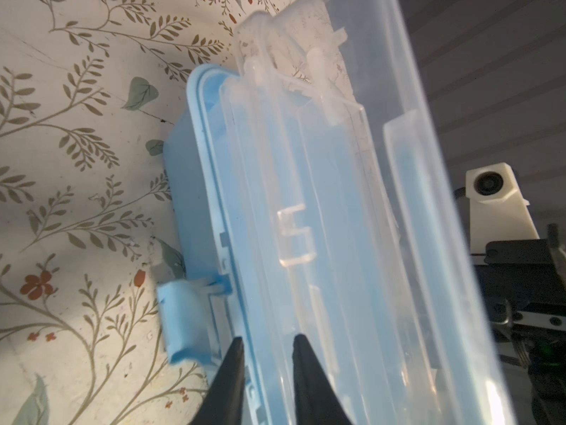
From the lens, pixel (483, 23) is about 37.2 cm away.
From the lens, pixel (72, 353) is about 12.0 cm away.
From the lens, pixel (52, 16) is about 14.2 cm away.
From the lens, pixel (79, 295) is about 12.6 cm away.
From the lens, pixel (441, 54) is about 41.2 cm away.
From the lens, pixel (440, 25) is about 40.2 cm away.
